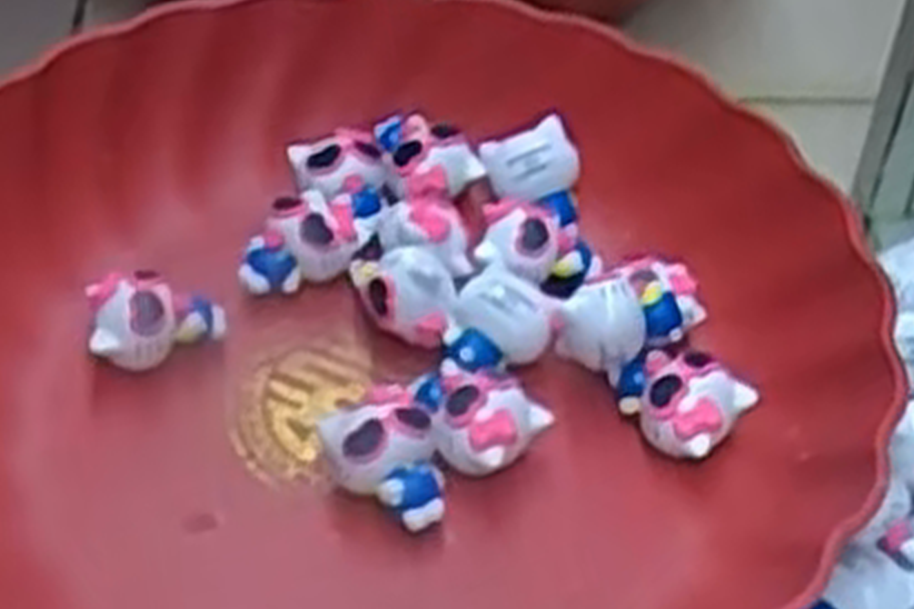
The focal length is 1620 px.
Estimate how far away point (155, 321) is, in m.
0.416
